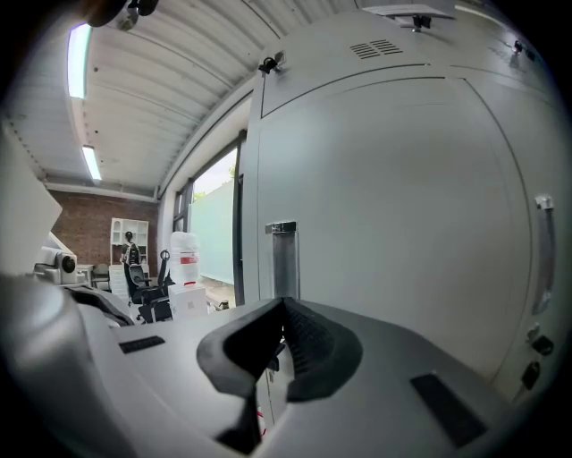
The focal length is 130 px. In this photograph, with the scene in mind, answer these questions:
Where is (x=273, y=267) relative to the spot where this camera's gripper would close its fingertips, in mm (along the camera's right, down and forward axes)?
(-7, -14, 35)

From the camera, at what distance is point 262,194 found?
0.16 metres

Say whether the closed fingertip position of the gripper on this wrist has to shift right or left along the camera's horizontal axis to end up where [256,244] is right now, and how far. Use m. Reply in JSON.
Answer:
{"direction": "left", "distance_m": 0.027}

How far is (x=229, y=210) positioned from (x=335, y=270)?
5.108 ft

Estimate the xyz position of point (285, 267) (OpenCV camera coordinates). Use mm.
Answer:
(0, 37, 133)

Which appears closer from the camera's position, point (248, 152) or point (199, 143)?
point (248, 152)

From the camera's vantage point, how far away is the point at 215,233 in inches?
64.37

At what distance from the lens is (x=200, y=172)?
2046mm

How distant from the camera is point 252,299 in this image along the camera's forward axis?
0.514 feet

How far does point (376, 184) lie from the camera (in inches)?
3.59

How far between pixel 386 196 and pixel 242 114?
1.69 metres

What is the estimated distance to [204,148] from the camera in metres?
1.56

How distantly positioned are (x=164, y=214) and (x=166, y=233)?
458 millimetres

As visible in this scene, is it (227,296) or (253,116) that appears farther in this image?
(227,296)

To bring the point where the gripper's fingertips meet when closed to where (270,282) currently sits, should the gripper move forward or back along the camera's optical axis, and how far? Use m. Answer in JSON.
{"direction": "forward", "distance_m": 0.036}

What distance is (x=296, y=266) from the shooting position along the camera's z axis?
0.416ft

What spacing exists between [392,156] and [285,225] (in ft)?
0.38

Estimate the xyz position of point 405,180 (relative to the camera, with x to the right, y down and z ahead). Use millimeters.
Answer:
(90, -38, 79)

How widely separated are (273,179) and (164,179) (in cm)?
359.0

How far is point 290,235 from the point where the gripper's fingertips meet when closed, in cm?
5.6

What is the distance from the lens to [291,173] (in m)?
0.14

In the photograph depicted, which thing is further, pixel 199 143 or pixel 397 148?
pixel 199 143

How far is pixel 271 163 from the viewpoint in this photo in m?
0.15

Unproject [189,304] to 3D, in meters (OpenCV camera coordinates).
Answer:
(-0.803, 0.617, 0.899)

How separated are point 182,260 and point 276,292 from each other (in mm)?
1186

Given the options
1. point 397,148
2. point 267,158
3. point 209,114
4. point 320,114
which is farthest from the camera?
point 209,114

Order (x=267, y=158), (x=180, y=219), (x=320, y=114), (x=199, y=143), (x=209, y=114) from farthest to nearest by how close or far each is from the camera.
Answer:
(x=180, y=219) > (x=199, y=143) > (x=209, y=114) > (x=267, y=158) > (x=320, y=114)
